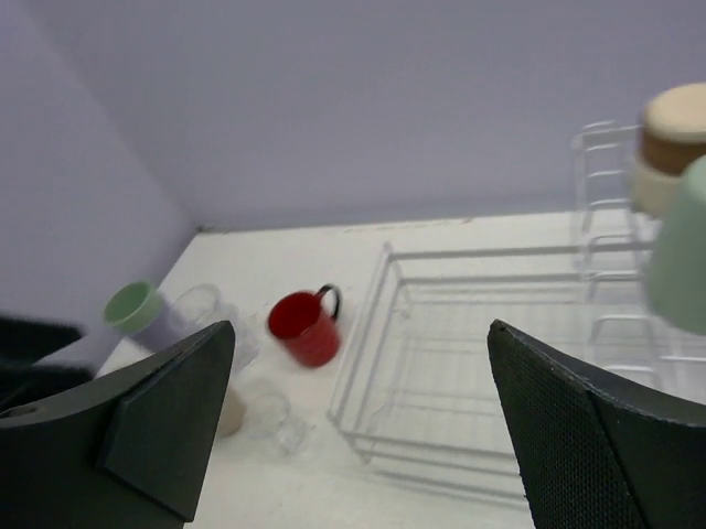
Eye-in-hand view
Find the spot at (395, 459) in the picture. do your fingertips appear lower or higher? The fingertips are higher in the picture.
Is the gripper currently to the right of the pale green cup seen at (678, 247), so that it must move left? No.
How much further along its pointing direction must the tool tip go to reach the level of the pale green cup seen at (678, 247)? 93 mm more.
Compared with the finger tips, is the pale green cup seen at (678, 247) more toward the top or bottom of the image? The pale green cup seen at (678, 247) is nearer the top of the image than the finger tips.
